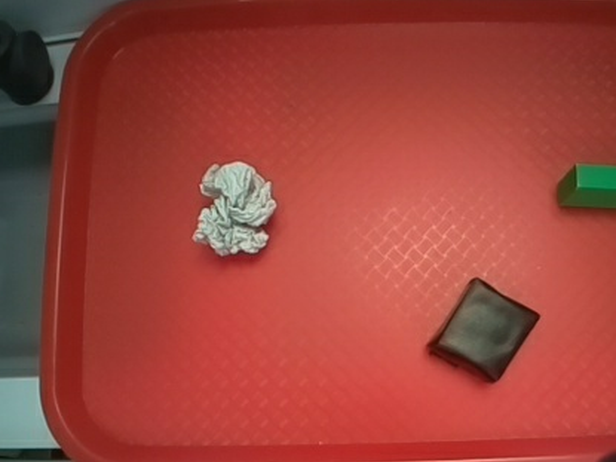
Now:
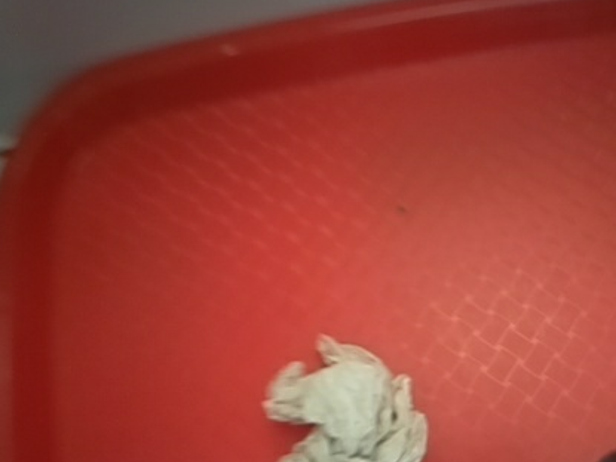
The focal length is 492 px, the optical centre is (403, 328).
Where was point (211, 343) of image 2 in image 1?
[178, 163]
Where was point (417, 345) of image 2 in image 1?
[287, 178]
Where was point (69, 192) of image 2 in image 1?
[110, 71]
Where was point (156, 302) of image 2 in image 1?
[151, 137]
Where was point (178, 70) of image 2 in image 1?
[182, 11]
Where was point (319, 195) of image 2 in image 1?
[249, 92]
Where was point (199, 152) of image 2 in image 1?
[187, 59]
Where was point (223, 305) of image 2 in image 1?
[187, 143]
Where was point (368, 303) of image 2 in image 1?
[265, 153]
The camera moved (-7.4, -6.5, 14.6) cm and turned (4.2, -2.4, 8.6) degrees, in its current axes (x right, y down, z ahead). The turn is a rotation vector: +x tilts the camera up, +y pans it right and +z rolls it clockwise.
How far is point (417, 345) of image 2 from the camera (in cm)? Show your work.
Same point in image 1: (287, 178)
Lens distortion: small
Corrected for the turn = (287, 178) rotated by (-4.2, 2.4, -8.6) degrees = (293, 235)
Parallax in x = 293 − 417 = -124 px
Pixels from centre = 293 − 403 = -110 px
Depth = (focal length × move right − pixels from centre × move ahead) ÷ parallax = (492 × (-7.4) − (-110) × 14.6) ÷ (-124) = (-3640.8 − (-1606)) ÷ (-124) = -2034.8 ÷ (-124) = 16.4 cm
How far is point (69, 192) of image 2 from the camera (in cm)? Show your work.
Same point in image 1: (110, 71)
Lens distortion: too large to triangulate
Depth ≈ 17.5 cm
